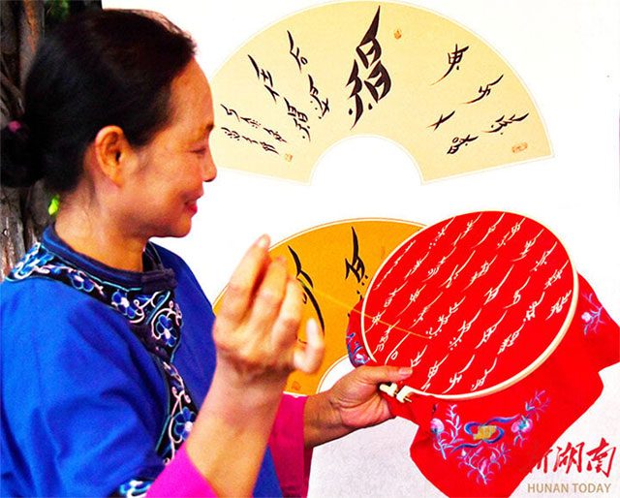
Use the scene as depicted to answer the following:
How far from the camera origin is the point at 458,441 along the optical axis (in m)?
1.15

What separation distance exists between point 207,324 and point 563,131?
0.94 meters

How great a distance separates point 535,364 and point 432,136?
0.83m

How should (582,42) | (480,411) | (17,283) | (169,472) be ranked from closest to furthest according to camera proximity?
(169,472)
(17,283)
(480,411)
(582,42)

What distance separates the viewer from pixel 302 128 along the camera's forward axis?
1.85m

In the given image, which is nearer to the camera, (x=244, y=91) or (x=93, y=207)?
(x=93, y=207)

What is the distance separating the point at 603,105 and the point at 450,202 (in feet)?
1.18

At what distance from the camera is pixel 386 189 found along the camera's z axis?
1.84 m

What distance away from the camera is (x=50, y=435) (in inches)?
33.4

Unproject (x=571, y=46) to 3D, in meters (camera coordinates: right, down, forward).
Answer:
(0.53, -0.41, 1.77)

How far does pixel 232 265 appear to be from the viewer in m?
1.88

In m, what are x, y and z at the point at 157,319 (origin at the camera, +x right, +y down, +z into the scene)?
(-0.18, 0.08, 1.05)

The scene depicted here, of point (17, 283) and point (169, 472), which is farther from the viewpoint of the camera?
point (17, 283)

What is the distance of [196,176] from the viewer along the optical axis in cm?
104

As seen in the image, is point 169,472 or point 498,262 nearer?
point 169,472

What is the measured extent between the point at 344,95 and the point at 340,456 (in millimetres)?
778

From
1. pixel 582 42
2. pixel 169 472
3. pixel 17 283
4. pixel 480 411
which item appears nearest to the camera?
pixel 169 472

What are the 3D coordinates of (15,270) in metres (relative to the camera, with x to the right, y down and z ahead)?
(-0.33, 0.02, 0.98)

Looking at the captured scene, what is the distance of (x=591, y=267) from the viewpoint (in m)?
1.78

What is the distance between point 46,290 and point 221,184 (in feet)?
3.16

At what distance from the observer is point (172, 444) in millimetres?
953

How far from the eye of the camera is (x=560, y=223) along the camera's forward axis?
179cm

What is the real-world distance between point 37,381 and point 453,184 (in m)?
1.16
